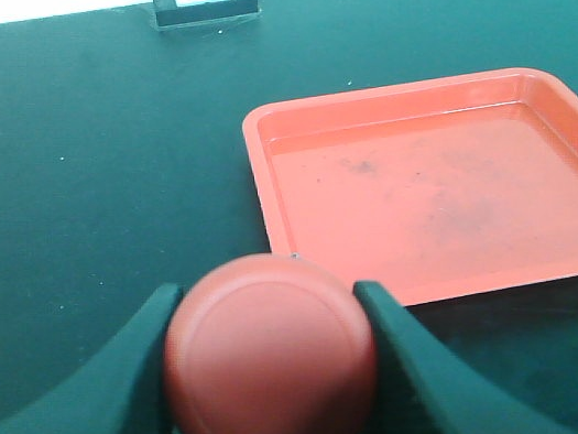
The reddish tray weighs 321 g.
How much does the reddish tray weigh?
The reddish tray weighs 321 g.

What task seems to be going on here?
Probably moving an object to a tray

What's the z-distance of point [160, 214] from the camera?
approx. 49.2 cm

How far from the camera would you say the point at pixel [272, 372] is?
approx. 9.7 cm

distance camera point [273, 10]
approx. 77.4 cm

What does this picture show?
A round red object sits between two dark gripper fingers above a dark green surface, with an empty reddish tray nearby and part of another object at the top edge.

